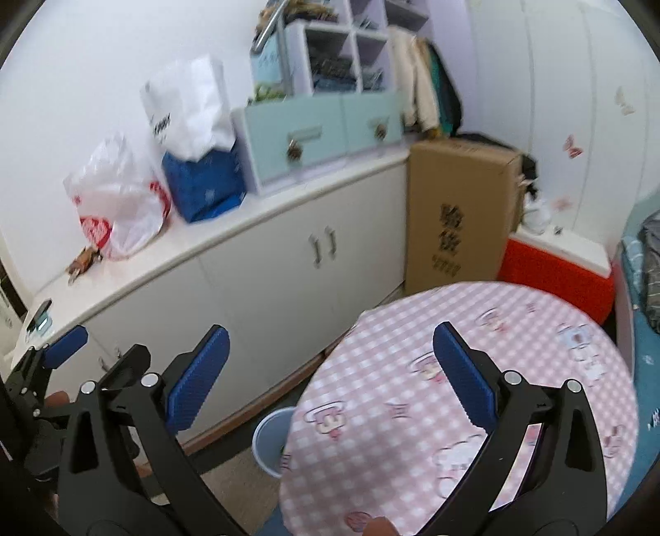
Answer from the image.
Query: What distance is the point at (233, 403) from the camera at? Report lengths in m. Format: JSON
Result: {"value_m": 0.836}
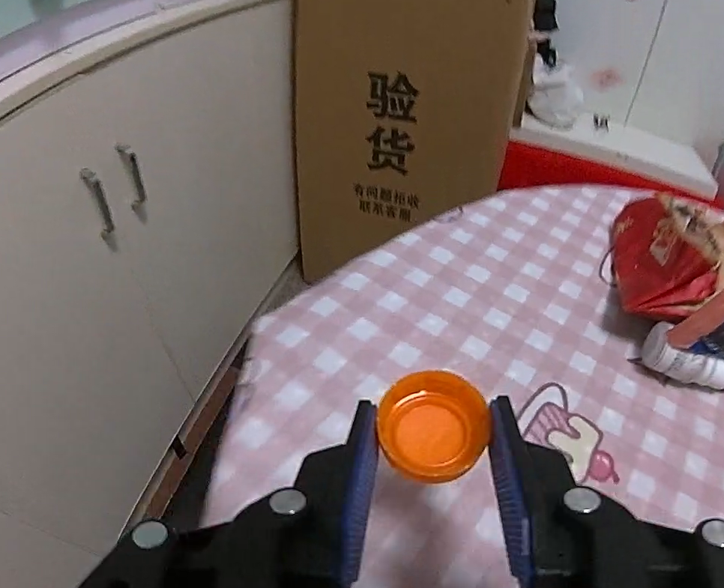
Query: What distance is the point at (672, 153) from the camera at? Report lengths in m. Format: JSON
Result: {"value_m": 1.180}
